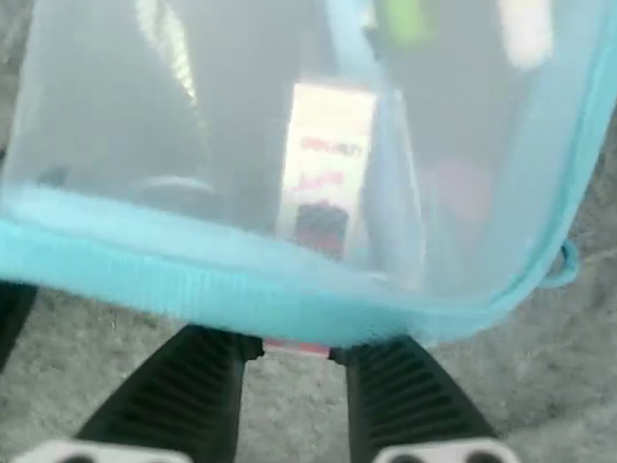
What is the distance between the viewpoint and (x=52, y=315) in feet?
0.79

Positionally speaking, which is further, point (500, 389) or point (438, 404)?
point (500, 389)

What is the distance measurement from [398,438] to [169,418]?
3.8 cm

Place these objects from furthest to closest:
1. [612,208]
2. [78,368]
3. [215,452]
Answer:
1. [78,368]
2. [612,208]
3. [215,452]

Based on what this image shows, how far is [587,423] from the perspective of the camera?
23.5 cm

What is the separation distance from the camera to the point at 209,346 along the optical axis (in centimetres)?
10.0

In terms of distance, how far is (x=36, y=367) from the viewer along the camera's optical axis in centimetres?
25.4

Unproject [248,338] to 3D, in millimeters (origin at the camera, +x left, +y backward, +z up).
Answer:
(13, -111, -24)

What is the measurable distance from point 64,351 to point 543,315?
22.8 cm

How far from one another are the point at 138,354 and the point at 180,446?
17.8cm

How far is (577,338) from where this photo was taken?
0.22 meters

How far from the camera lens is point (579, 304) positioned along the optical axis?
0.21 m

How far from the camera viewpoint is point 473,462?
0.08 m

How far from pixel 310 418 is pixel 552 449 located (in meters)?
0.12

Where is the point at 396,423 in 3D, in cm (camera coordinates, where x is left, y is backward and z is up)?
(-1.5, -8.4, -3.3)

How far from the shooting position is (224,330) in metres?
0.11

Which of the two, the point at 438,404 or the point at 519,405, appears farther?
the point at 519,405

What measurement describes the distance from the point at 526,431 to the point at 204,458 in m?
0.21

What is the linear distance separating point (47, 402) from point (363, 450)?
239mm

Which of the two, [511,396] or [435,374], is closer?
[435,374]

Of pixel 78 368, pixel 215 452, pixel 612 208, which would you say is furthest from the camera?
pixel 78 368

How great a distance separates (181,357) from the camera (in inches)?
3.75

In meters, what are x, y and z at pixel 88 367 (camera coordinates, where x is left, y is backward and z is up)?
(0.110, -0.250, -0.068)
